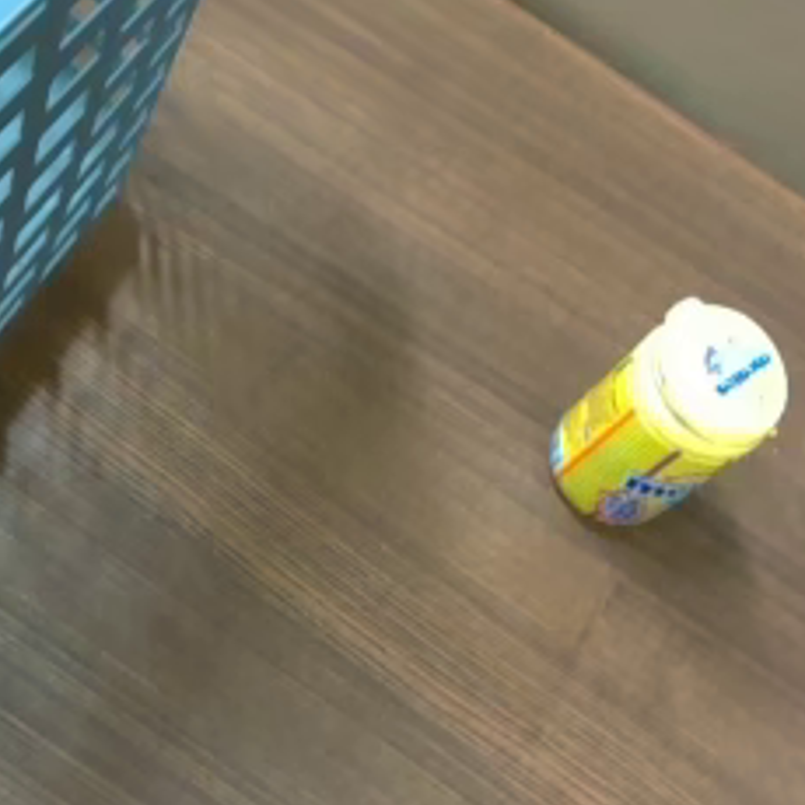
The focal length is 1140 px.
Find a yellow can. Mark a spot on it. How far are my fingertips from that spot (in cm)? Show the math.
Where the fingertips would meet: at (260, 732), depth ≈ 9.5 cm
Yellow can: at (684, 404), depth ≈ 40.9 cm
Forward = object depth - fingertip depth = 40.9 - 9.5 = 31.4 cm
Right of the fingertips ≈ 15.0 cm
Down from the fingertips ≈ -0.7 cm
Straight-line distance = √(forward² + right² + down²) = √(31.4² + 15.0² + (-0.7)²) = 34.8 cm
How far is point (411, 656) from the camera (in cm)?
43.0
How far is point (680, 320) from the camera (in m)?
0.418
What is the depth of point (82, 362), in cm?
46.0
